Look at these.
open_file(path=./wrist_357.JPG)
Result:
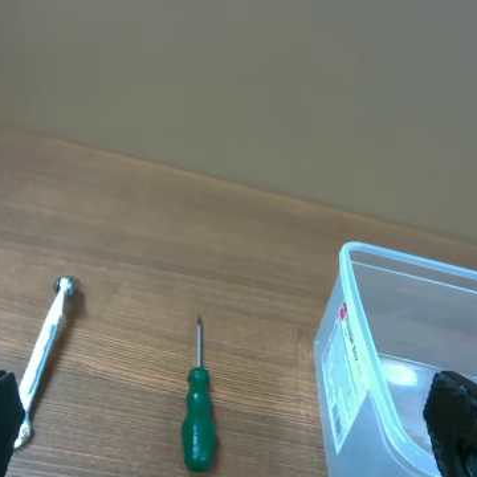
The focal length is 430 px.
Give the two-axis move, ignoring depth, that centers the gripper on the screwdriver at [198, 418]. left by 0.7in, then down by 5.7in
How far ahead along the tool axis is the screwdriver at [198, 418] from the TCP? 4.7in
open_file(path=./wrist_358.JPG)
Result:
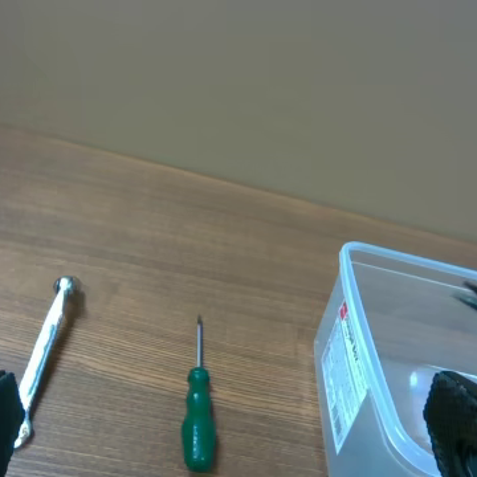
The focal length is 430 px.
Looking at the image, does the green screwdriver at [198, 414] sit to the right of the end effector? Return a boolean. false
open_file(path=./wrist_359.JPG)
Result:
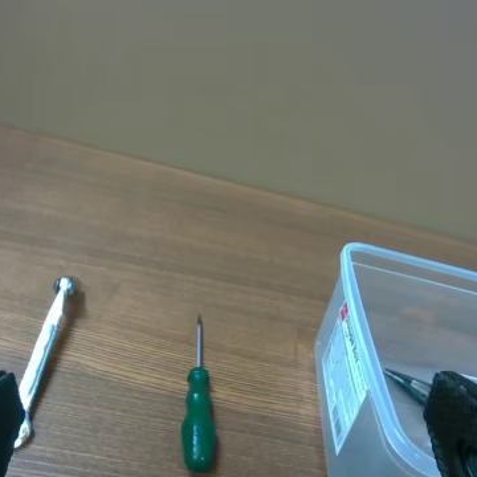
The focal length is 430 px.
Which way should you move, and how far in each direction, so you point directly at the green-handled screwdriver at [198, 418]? left by 0.7in, then down by 5.7in
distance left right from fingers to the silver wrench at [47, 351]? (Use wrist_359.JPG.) left by 4.8in
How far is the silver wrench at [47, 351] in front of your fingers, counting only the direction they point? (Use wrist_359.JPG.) 6.1in
